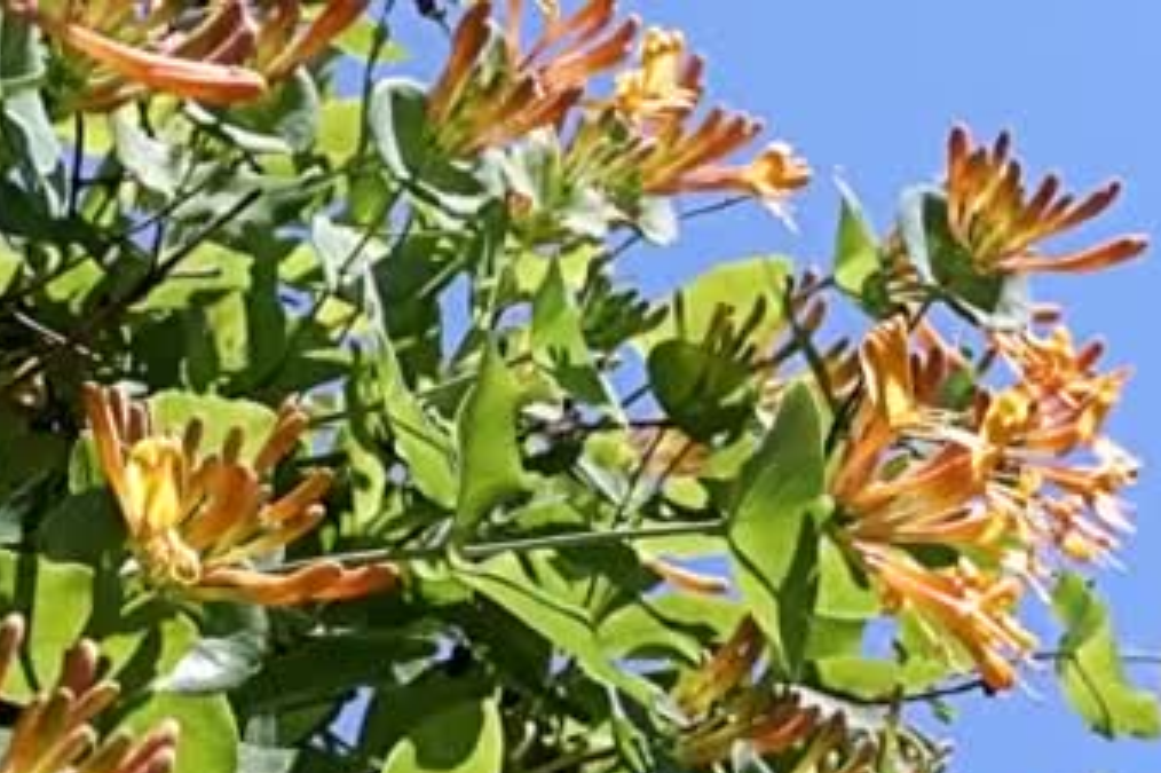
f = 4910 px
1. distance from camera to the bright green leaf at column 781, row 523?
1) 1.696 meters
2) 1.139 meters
2
